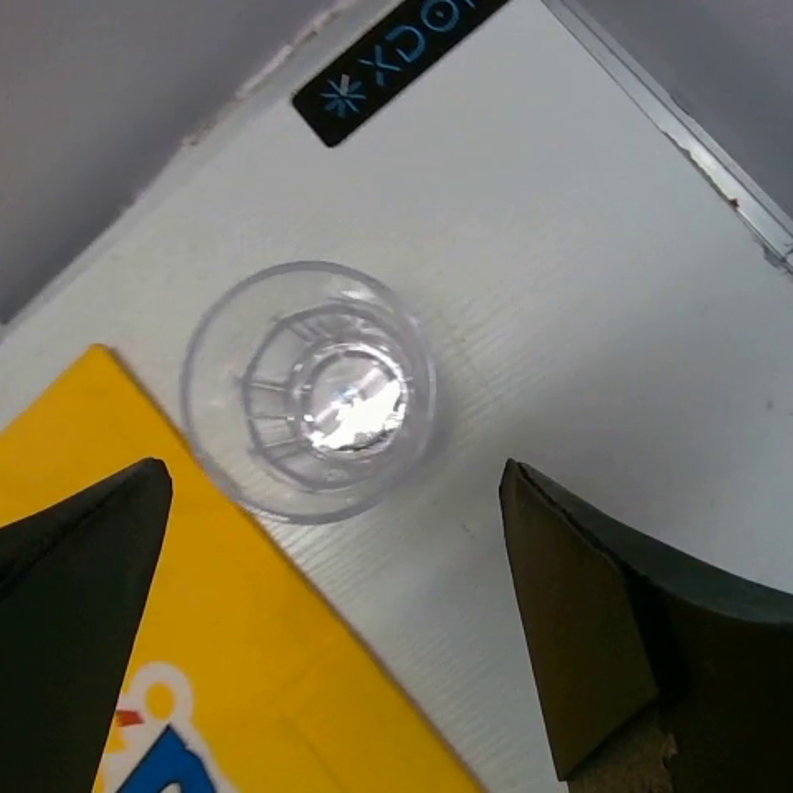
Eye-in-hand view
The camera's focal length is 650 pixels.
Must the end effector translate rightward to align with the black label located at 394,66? Yep
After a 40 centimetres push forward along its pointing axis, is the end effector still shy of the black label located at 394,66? Nope
